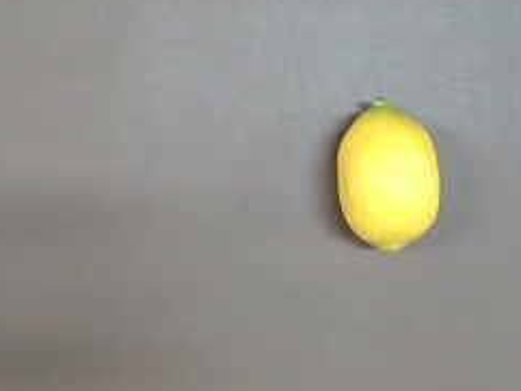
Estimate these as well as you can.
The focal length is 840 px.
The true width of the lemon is 0.062m.
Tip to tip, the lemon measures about 0.090m.
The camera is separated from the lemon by 0.491m.
